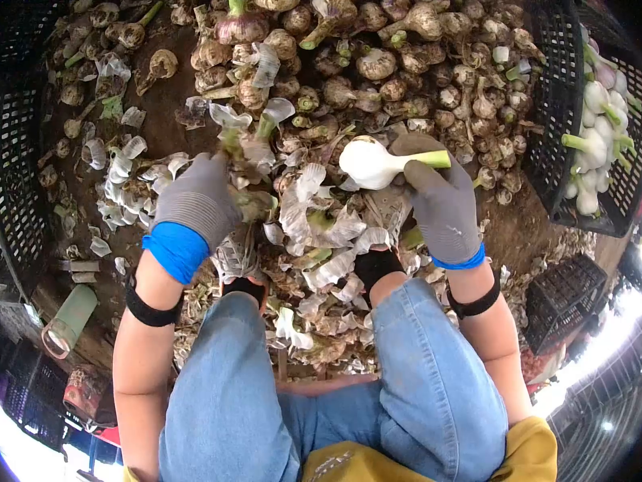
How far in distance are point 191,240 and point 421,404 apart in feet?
0.847

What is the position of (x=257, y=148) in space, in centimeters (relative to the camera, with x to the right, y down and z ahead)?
(-8.5, -12.6, 31.1)

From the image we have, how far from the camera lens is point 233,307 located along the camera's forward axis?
0.266 metres

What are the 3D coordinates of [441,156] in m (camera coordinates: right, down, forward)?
(0.108, -0.074, 0.191)

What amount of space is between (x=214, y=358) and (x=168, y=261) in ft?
0.350

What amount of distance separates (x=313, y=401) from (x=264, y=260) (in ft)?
0.966

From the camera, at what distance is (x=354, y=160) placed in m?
0.210

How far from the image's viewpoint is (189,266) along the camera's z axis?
18.3cm

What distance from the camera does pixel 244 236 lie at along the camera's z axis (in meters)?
0.378

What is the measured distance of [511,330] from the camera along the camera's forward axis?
236mm

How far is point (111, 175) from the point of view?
0.895 feet

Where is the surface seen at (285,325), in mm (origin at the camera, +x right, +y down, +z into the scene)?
(-75, 179, 500)

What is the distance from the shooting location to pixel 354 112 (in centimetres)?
35.8

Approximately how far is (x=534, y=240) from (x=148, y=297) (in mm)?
987

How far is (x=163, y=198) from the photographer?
0.201 metres

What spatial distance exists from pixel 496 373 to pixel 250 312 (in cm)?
33.7

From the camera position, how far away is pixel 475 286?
0.234 meters
